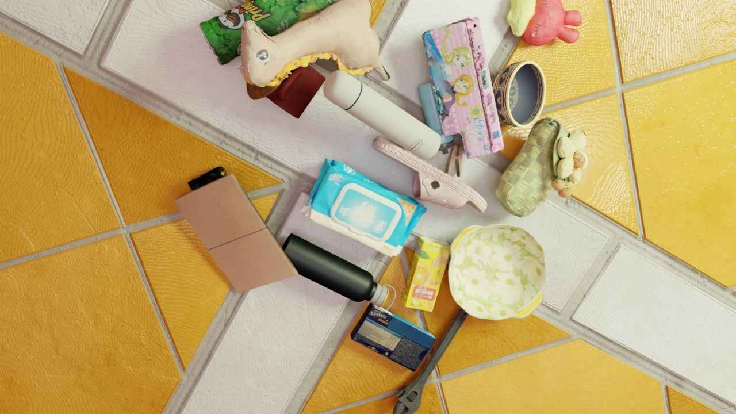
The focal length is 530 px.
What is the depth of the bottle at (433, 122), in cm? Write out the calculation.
Opposite edges: (423, 84), (447, 153)
Real size ≈ 13.0 cm
Size in the image = √((447 − 423)² + (153 − 84)²) = 73 px
Distance = focal length × real size ÷ size in the image = 530 × 13.0 ÷ 73 = 94.4 cm
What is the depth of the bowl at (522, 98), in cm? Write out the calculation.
Opposite edges: (520, 61), (520, 127)
Real size ≈ 11.7 cm
Size in the image = 127 − 61 = 66 px
Distance = focal length × real size ÷ size in the image = 530 × 11.7 ÷ 66 = 94.0 cm
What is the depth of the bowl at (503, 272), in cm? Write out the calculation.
Opposite edges: (447, 272), (546, 272)
Real size ≈ 18.7 cm
Size in the image = 546 − 447 = 99 px
Distance = focal length × real size ÷ size in the image = 530 × 18.7 ÷ 99 = 100.1 cm
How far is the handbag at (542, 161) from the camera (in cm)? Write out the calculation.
Opposite edges: (577, 130), (521, 217)
Real size ≈ 18.5 cm
Size in the image = √((577 − 521)² + (217 − 130)²) = 103 px
Distance = focal length × real size ÷ size in the image = 530 × 18.5 ÷ 103 = 95.2 cm
